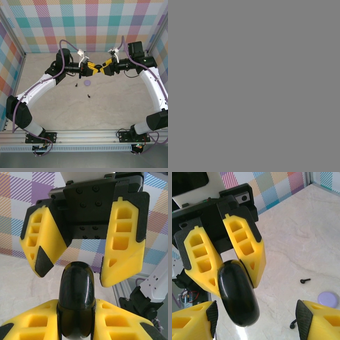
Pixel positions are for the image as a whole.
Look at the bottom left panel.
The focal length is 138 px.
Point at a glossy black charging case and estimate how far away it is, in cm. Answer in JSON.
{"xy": [76, 277], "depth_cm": 7.3}
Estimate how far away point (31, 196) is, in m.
0.587
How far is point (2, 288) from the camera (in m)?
0.502
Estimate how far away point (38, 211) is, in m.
0.130
